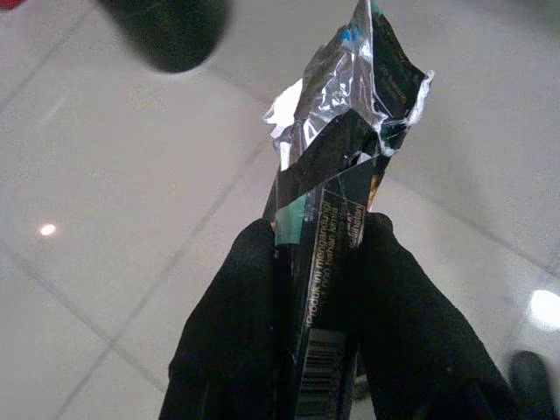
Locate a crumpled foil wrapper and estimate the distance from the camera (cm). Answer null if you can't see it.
column 337, row 175, 7.4 cm
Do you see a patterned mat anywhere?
No
